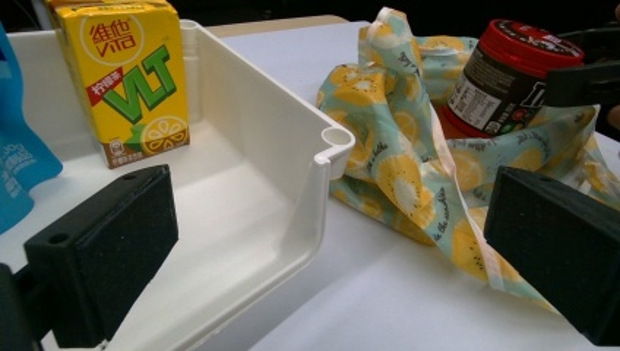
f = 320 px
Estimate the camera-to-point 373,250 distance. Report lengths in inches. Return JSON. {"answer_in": 8.8}
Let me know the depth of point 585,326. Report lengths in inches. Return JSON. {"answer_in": 2.6}
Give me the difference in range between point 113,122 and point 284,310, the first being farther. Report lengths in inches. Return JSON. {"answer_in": 1.3}
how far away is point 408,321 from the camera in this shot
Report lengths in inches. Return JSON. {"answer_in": 7.4}
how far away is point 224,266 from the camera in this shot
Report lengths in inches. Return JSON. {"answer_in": 7.6}
